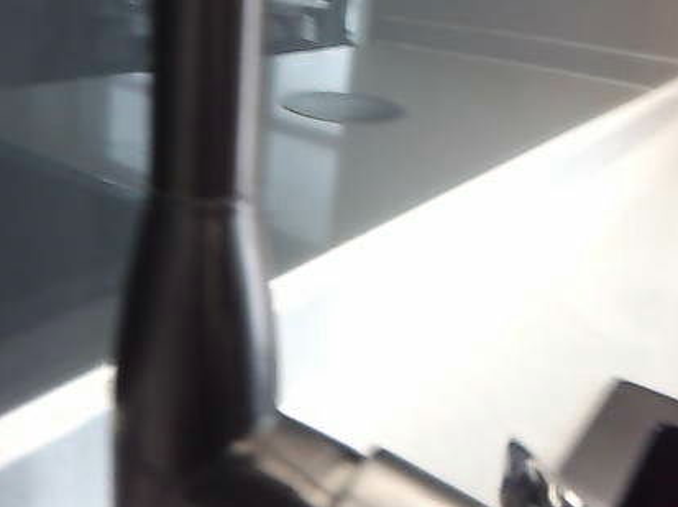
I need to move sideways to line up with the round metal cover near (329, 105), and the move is 3.3 centimetres right.
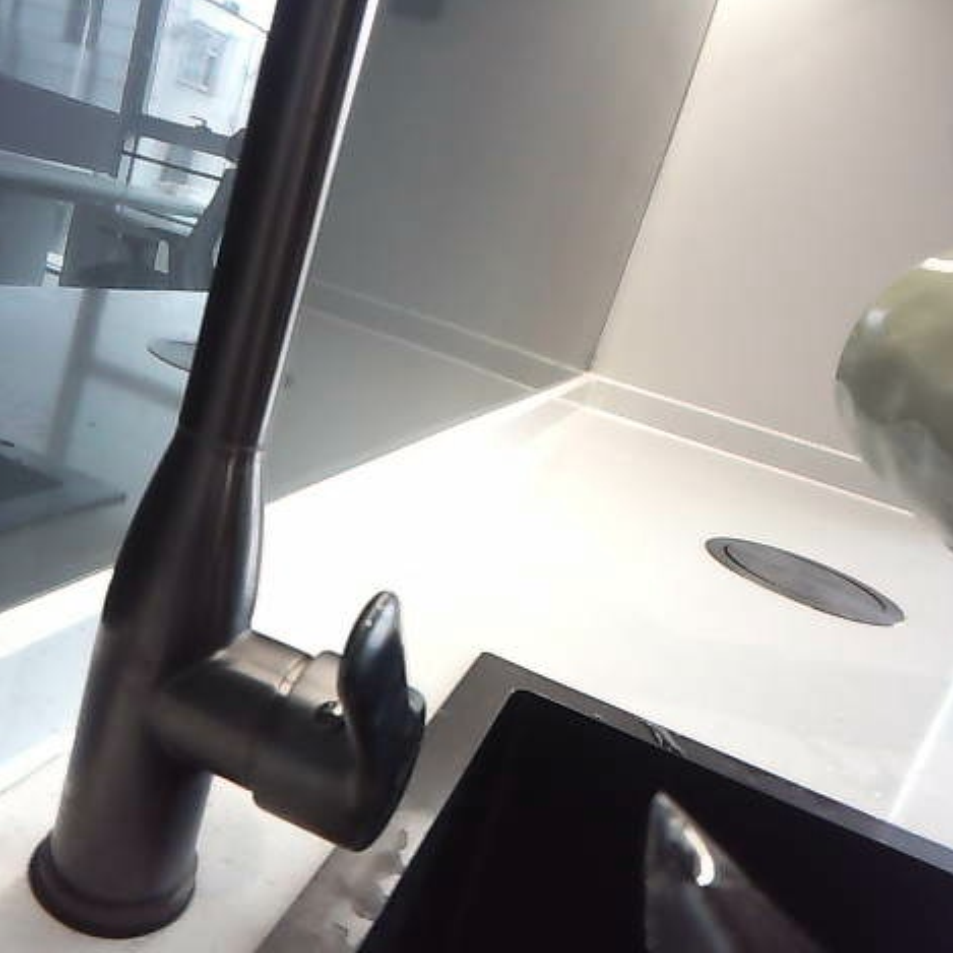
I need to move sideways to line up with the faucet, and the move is 3.8 centimetres left.
